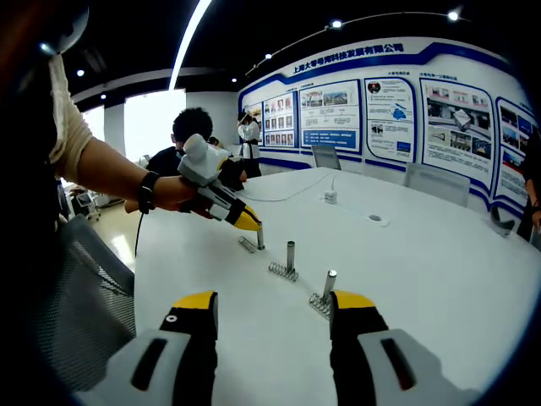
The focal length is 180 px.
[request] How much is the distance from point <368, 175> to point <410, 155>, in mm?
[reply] Somewhere around 659 millimetres.
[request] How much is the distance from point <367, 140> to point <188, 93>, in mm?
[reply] Somewhere around 4226 millimetres.
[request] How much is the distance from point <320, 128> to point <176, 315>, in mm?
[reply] Somewhere around 2859 millimetres.
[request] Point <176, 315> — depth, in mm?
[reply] Somewhere near 69 millimetres.
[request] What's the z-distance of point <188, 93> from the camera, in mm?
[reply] That's 3423 millimetres.
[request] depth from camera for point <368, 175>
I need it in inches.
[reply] Maybe 81.9 inches.
